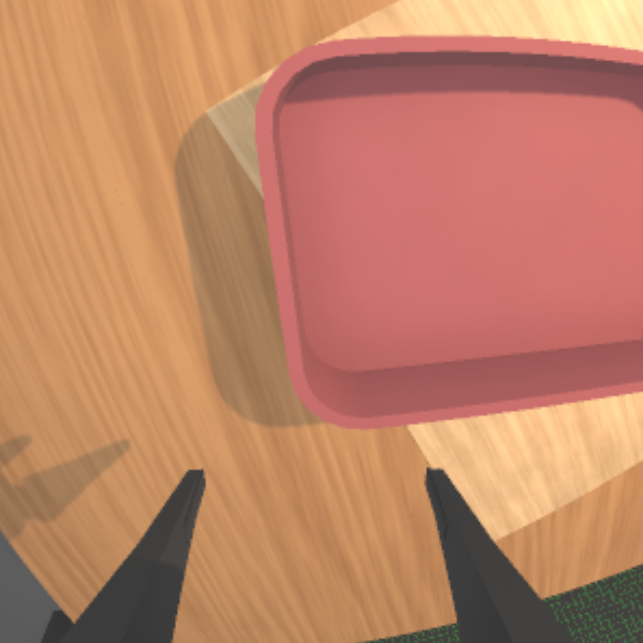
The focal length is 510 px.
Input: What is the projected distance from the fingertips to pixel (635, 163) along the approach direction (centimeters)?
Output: 16.0 cm
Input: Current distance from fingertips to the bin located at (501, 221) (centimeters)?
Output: 19.9 cm
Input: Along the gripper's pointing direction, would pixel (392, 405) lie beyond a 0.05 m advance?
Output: yep
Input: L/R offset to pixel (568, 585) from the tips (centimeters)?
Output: 24.3 cm right
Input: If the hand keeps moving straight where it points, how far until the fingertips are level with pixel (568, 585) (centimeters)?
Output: 18.2 cm
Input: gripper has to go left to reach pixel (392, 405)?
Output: nope
